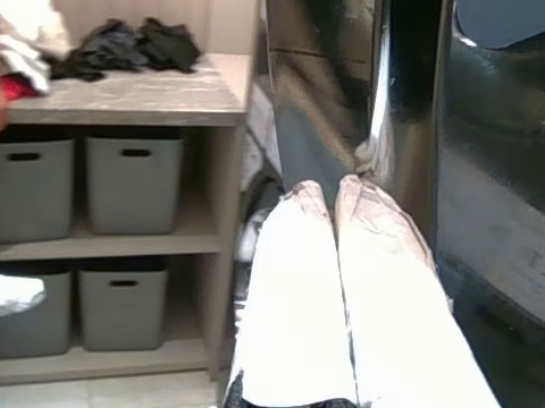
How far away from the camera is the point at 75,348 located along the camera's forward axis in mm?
2177

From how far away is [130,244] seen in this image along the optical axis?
200.7 centimetres

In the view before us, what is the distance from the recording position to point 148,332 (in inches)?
86.86

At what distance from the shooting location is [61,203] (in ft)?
6.265

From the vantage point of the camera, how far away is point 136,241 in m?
2.013

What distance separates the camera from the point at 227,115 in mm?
1757

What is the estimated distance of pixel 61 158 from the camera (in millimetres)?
1846

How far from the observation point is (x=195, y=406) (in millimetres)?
2091

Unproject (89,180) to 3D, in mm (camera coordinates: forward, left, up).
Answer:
(1925, 473, 61)

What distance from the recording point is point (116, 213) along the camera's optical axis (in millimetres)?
1989
